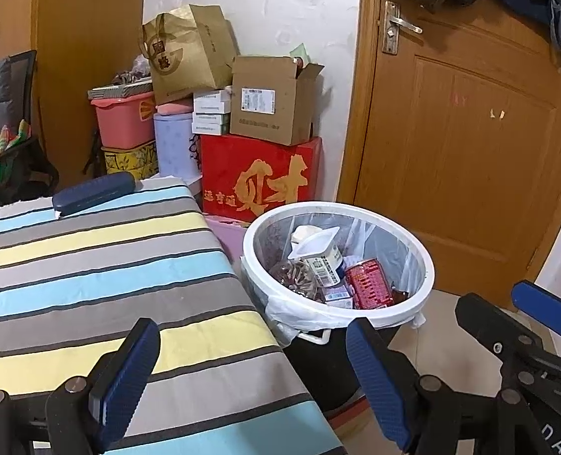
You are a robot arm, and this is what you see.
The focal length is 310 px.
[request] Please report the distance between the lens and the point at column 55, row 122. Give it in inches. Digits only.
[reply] 32.0
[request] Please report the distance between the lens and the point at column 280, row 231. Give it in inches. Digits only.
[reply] 17.2
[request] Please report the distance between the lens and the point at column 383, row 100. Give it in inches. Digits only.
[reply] 33.7
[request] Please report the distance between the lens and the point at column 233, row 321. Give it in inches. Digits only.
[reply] 9.9
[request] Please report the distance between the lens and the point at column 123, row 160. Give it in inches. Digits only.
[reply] 40.0
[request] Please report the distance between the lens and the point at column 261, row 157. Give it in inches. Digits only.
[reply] 37.4
